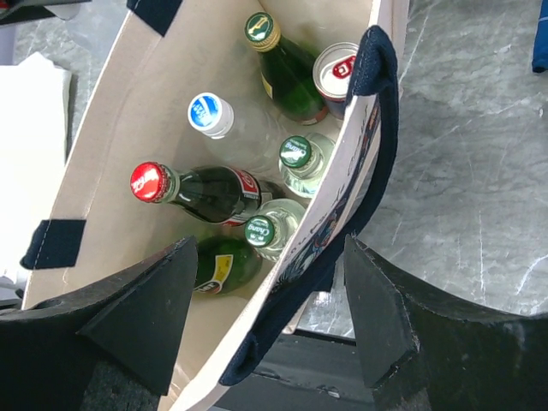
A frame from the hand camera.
**The white folded cloth at pixel <30, 137> vs the surface at <400, 287>, which is nearer the lens? Reply in plain English.**
The surface at <400, 287> is closest.

**Estimate the real-world distance between the red-capped cola bottle at pixel <201, 190> and the white folded cloth at pixel <30, 137>. Reply in plain English.**
About 0.487 meters.

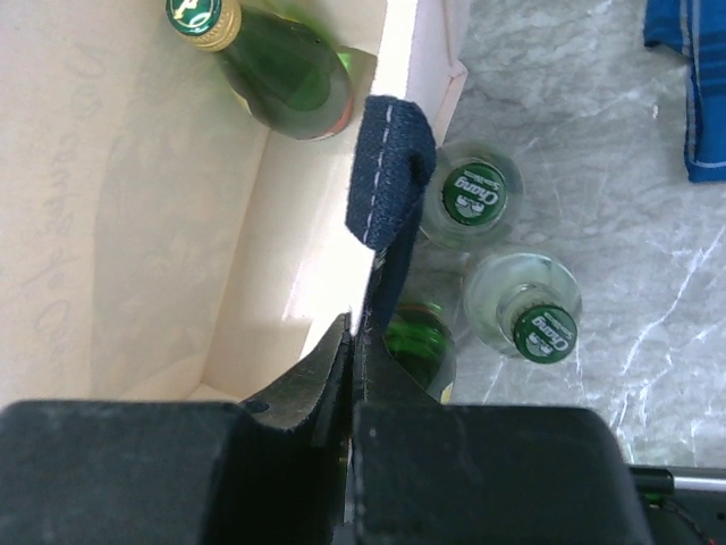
**The navy handle at pixel <391, 170> vs the surface at <319, 94>, which is nearer the lens? Reply in plain English.**
The navy handle at pixel <391, 170> is closest.

**Estimate the real-world distance between the surface at <673, 119> and the navy handle at pixel <391, 170>. Reply in plain English.**
About 0.311 meters.

